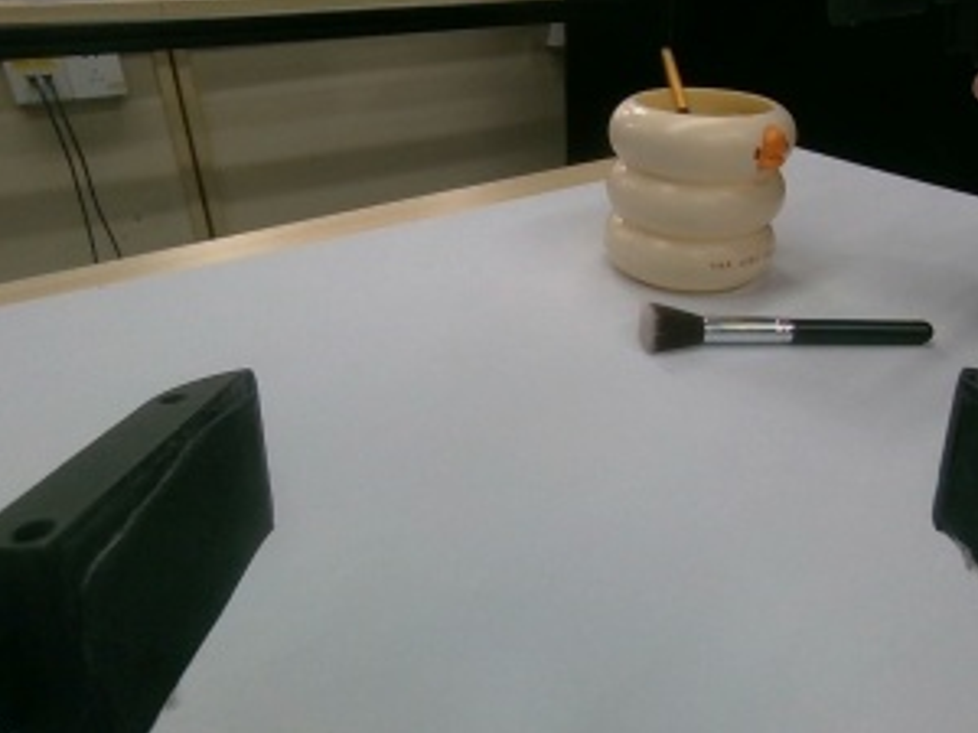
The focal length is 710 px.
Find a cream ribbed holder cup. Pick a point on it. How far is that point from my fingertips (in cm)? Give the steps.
Where the fingertips would meet: pixel (588, 396), depth: about 11.4 cm
Cream ribbed holder cup: pixel (692, 184), depth: about 37.4 cm
Forward = object depth - fingertip depth = 37.4 - 11.4 = 26.0 cm
Right of the fingertips: about 7.7 cm
Down from the fingertips: about -9.5 cm
Total distance = sqrt(forward^2 + right^2 + down^2) = sqrt(26.0^2 + 7.7^2 + (-9.5)^2) = 28.7 cm
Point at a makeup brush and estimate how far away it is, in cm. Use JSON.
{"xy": [673, 330], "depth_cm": 34.9}
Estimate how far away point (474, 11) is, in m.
1.25
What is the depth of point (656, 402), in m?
0.32
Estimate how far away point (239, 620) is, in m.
0.21
